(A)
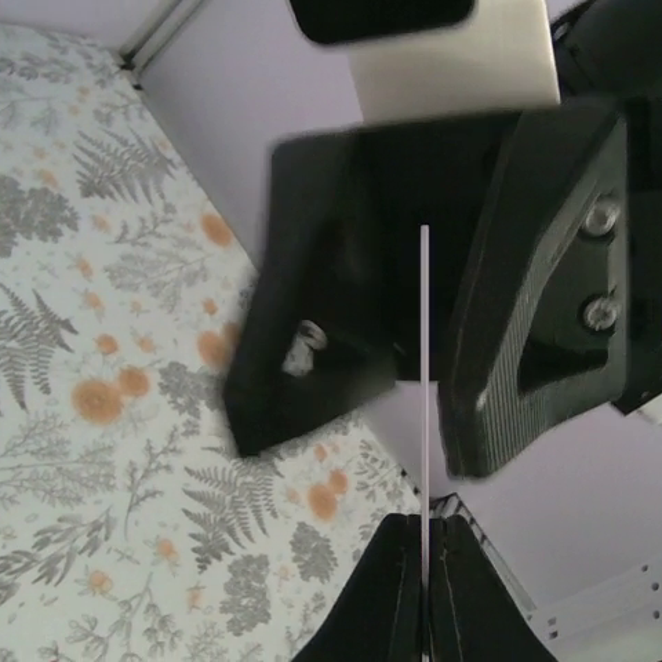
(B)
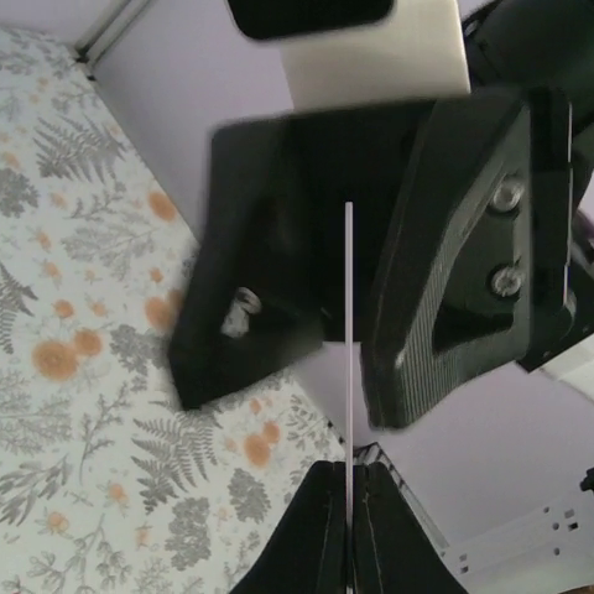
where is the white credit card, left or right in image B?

Right.

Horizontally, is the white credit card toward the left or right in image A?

Right.

